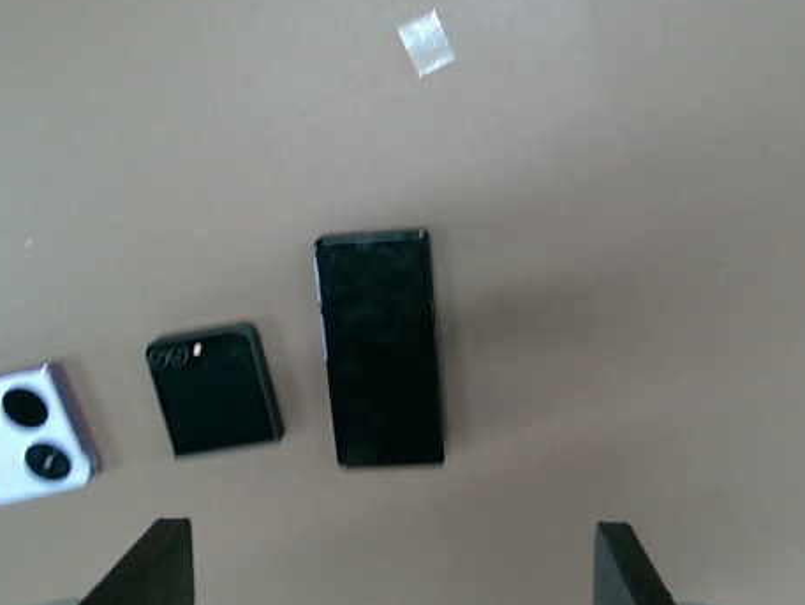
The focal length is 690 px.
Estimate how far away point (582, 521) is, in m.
0.472
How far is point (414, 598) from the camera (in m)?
0.490
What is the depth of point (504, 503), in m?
0.471
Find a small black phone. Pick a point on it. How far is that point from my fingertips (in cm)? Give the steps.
Where the fingertips would meet: at (396, 537), depth: about 16.4 cm
Small black phone: at (376, 272), depth: about 41.9 cm
Ahead = object depth - fingertip depth = 41.9 - 16.4 = 25.5 cm
Right of the fingertips: about -2.8 cm
Down from the fingertips: about -6.6 cm
Distance = sqrt(ahead^2 + right^2 + down^2) = sqrt(25.5^2 + (-2.8)^2 + (-6.6)^2) = 26.5 cm
